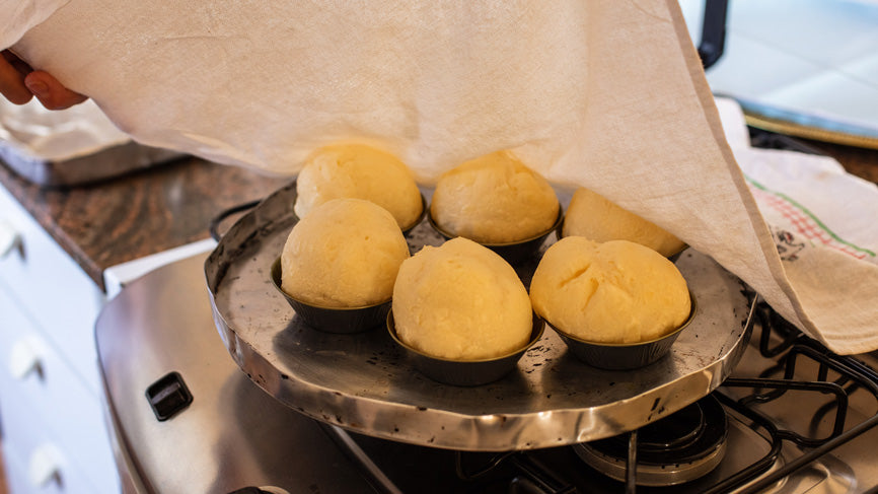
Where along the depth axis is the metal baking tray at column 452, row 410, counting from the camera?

The metal baking tray at column 452, row 410 sits about 64.7 centimetres away.

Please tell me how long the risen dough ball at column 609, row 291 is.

I'd put the risen dough ball at column 609, row 291 at 9.5 centimetres.

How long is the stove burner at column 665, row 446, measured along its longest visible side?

That's around 9.0 centimetres.

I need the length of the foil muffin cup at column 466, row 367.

7.9 centimetres or so.

